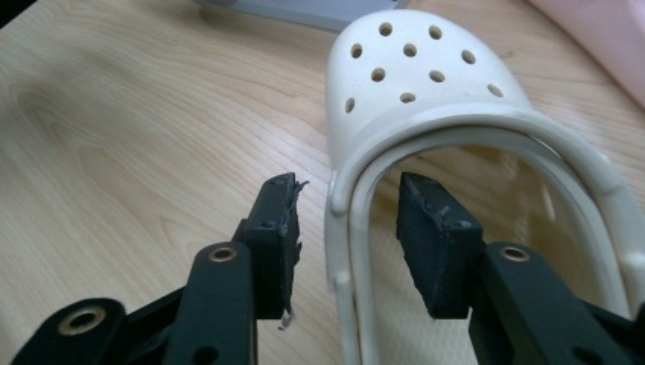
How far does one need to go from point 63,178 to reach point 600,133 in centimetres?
38.0

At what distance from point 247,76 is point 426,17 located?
15.9cm

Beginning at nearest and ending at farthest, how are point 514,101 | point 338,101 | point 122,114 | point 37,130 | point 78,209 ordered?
point 514,101 → point 338,101 → point 78,209 → point 122,114 → point 37,130

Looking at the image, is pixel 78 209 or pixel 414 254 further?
pixel 78 209

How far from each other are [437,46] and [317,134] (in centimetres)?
10.0

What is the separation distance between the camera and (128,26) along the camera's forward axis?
1.194ft

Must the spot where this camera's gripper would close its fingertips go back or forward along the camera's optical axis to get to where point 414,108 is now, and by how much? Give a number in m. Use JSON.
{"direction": "back", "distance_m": 0.020}

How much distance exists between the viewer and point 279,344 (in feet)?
0.560

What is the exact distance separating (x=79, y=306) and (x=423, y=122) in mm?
83

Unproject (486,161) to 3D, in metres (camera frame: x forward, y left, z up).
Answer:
(0.185, -0.092, 0.011)

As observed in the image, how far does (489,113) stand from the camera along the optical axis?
3.25 inches

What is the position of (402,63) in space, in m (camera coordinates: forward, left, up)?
(0.147, -0.036, 0.053)

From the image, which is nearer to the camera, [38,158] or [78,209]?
[78,209]

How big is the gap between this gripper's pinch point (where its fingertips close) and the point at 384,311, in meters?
0.082

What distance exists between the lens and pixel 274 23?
0.300 metres

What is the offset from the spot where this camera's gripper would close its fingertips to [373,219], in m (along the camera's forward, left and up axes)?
(0.077, -0.021, -0.015)

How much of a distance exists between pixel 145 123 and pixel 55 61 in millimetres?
192

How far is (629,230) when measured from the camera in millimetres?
86

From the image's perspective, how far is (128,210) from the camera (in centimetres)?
23.8

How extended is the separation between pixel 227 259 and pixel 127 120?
274mm

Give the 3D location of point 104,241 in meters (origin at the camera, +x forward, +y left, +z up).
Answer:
(0.231, 0.153, -0.041)

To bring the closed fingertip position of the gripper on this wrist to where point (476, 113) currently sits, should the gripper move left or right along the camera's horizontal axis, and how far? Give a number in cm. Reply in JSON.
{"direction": "right", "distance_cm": 3.0}

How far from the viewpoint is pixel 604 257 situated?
0.089 meters

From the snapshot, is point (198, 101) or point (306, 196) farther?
point (198, 101)

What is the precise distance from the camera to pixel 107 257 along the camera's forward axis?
0.223 meters

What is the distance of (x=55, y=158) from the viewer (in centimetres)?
28.7

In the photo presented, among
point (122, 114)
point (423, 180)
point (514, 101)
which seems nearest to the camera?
point (423, 180)
